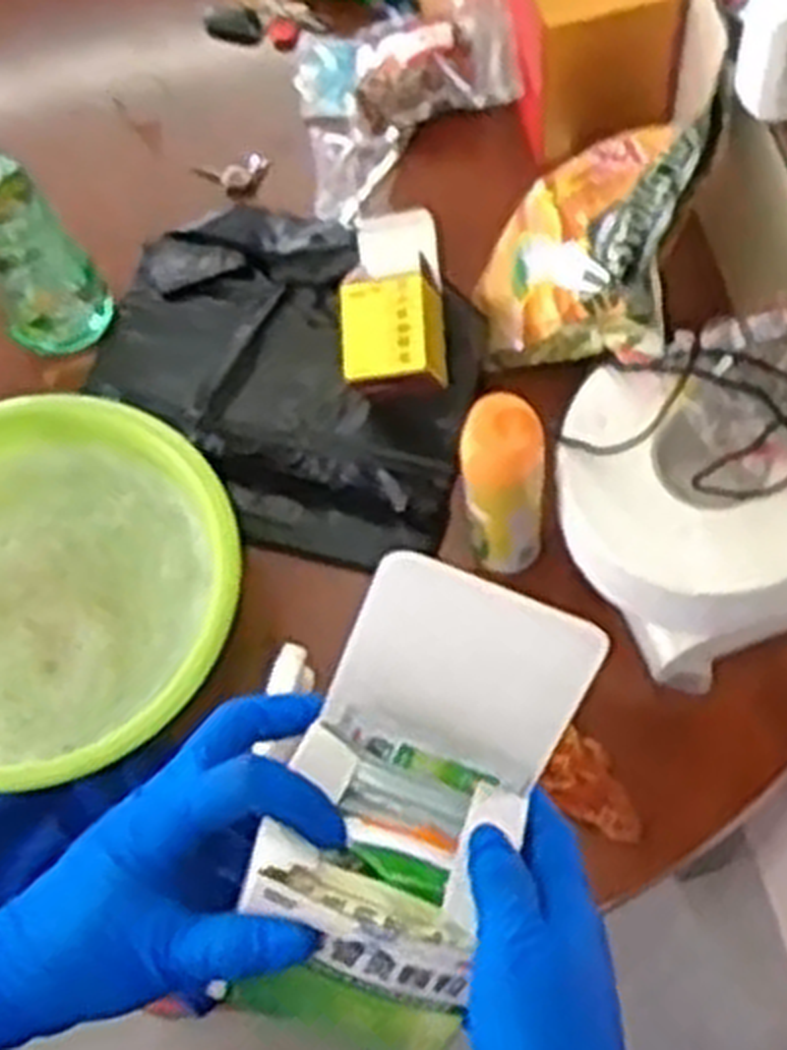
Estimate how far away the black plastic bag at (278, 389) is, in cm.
129.1
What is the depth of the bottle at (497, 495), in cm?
112.4
